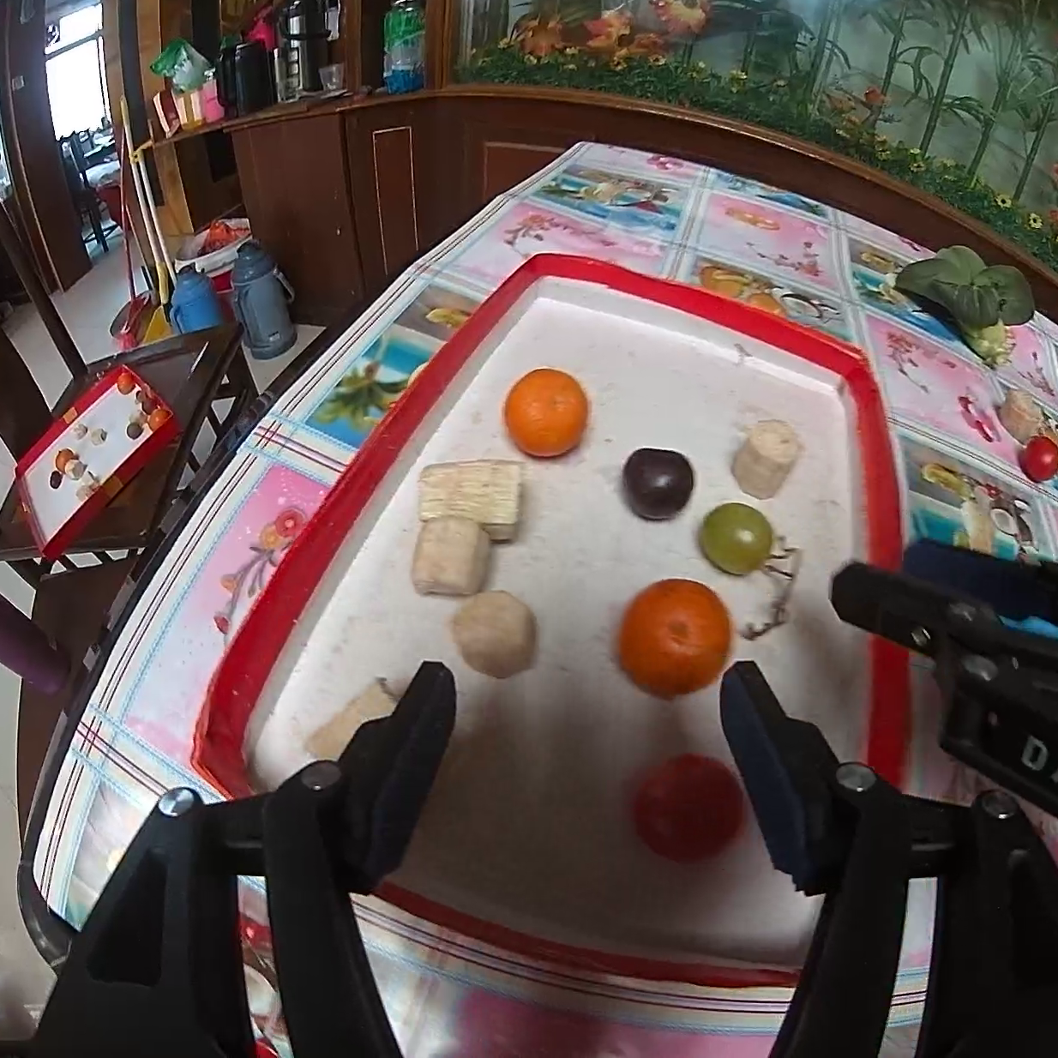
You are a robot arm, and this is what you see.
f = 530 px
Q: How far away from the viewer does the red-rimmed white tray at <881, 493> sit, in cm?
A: 20.4cm
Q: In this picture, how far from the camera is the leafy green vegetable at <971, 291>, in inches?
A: 13.0in
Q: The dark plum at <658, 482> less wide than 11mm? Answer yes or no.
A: no
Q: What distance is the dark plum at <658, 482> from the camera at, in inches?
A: 7.5in
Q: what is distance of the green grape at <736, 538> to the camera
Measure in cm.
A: 18.1cm
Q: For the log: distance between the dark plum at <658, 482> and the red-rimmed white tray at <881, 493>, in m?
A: 0.104m
